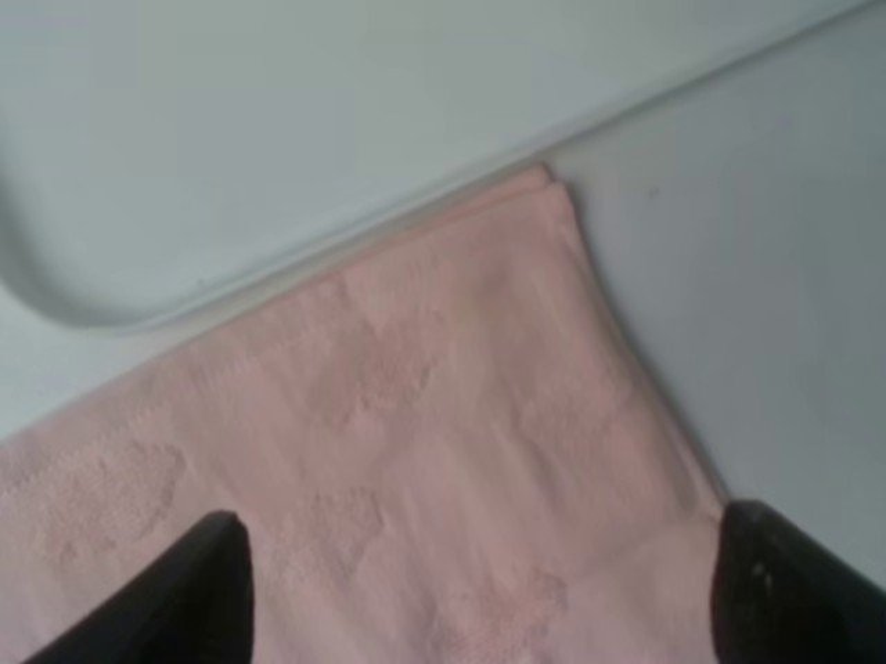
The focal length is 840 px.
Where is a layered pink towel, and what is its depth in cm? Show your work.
Location: (463, 483)
Edge pixels: (54, 417), (667, 417)
Size in the image = 667 - 54 = 613 px
Actual size ≈ 18.6 cm
Distance from the camera = focal length × actual size / size in the image = 840 × 18.6 / 613 = 25.5 cm
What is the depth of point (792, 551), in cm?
9.2
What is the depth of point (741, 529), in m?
0.102
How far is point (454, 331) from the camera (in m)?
0.265
